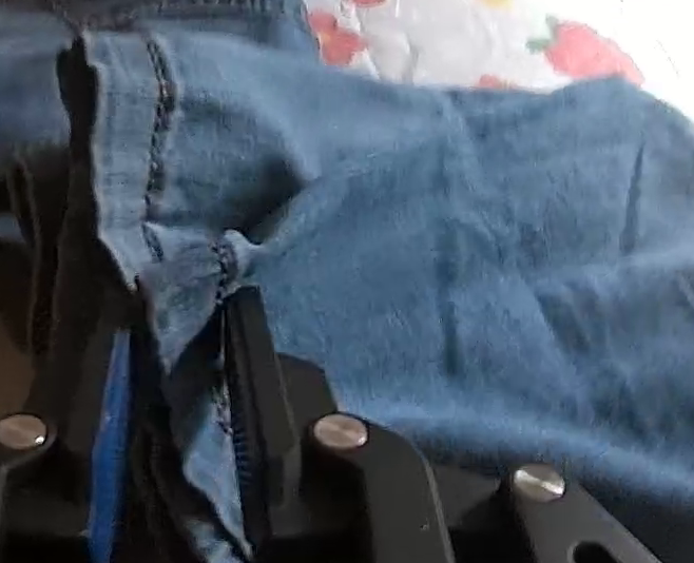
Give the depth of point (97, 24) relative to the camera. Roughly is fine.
Approx. 9 inches
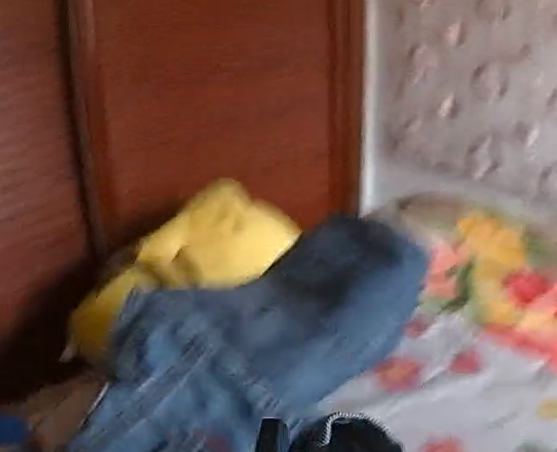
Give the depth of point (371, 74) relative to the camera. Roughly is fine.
Approx. 91 inches
